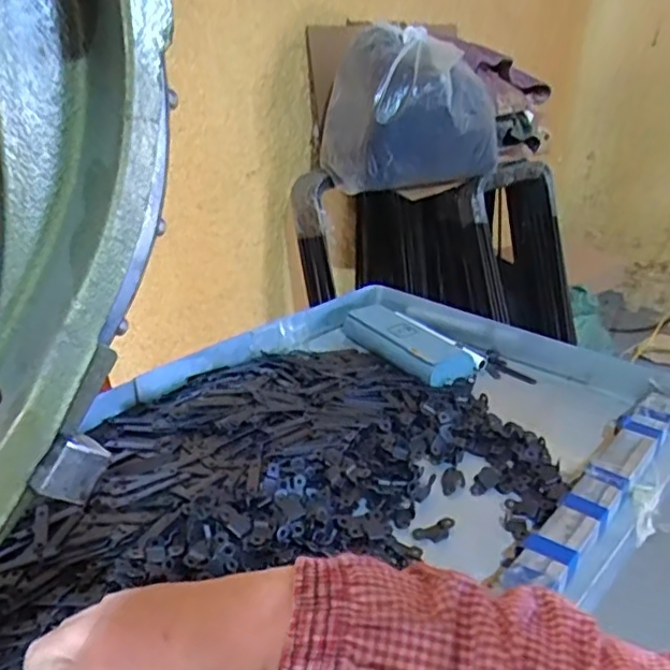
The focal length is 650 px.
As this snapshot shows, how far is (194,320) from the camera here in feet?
5.066

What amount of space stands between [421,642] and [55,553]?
26.2 cm

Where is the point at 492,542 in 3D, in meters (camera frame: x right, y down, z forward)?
(0.112, 0.148, 0.464)

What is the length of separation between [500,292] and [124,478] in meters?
1.471

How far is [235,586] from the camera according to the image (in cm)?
30.7

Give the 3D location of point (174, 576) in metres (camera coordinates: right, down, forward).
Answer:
(-0.098, 0.148, 0.399)

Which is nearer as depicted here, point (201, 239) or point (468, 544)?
point (468, 544)

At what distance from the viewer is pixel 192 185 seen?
1.408m

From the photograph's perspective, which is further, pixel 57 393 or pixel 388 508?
pixel 388 508

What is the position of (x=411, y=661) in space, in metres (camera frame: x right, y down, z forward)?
(0.034, 0.143, 0.285)

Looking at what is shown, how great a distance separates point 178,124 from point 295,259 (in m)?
0.458

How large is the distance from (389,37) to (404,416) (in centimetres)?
99.8

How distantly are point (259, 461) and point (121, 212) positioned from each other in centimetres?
33.3

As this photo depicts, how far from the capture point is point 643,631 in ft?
4.877

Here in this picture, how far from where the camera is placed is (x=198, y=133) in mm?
1366

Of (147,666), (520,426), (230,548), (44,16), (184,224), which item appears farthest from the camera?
(184,224)

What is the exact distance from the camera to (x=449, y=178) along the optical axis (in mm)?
1487

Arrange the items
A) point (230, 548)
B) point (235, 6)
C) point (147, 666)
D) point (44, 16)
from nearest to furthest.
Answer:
point (44, 16), point (147, 666), point (230, 548), point (235, 6)

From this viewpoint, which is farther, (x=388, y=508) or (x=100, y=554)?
(x=388, y=508)

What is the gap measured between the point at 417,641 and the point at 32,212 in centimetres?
23.7

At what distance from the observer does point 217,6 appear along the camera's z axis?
1.271 metres

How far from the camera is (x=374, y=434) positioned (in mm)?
564

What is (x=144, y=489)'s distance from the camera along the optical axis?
0.480m
